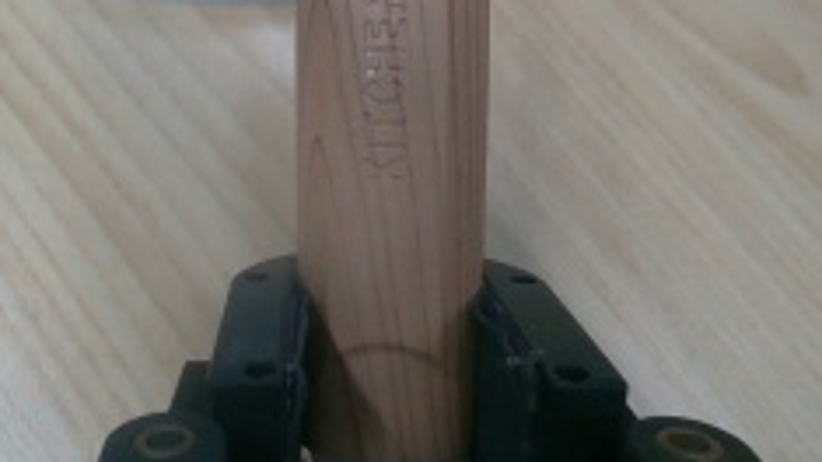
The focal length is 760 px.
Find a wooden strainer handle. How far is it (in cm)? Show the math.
Pixel: (397, 134)
Opposite edges: (299, 183), (484, 183)
Size in the image = 484 − 299 = 185 px
Actual size ≈ 2.3 cm
Depth = focal length × actual size / size in the image = 760 × 2.3 / 185 = 9.4 cm
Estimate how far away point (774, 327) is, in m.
0.166
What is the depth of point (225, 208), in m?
0.156
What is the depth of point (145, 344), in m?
0.149
